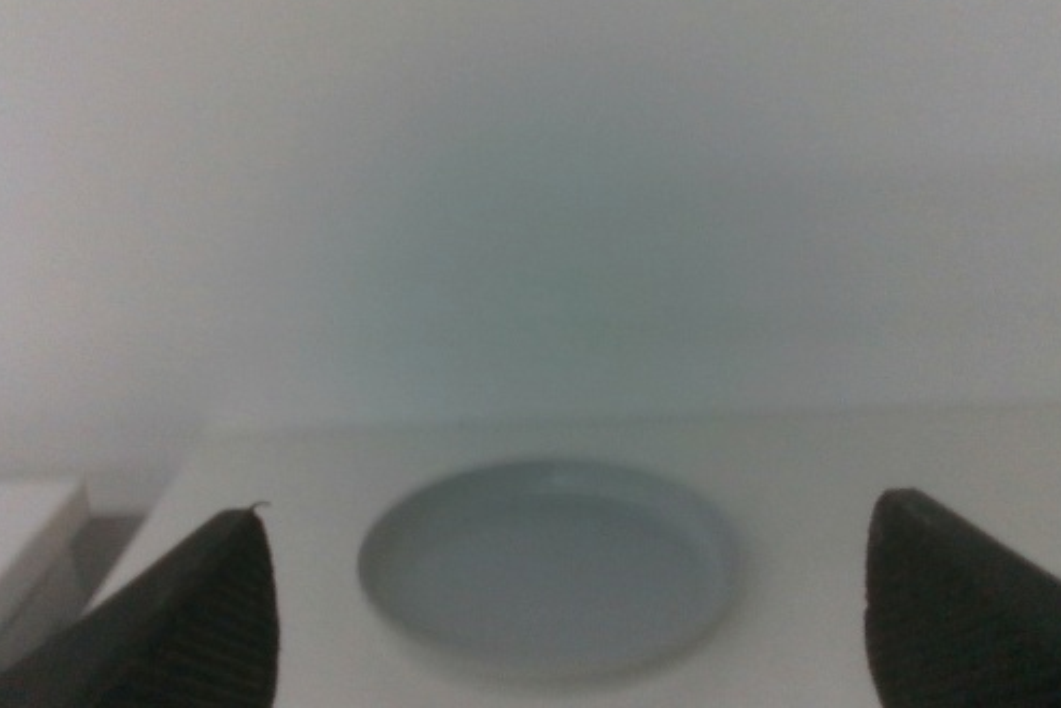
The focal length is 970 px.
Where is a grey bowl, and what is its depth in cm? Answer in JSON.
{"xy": [552, 573], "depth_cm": 48.1}
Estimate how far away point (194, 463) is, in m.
0.61
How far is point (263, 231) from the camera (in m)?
0.60
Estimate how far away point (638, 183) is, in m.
0.60
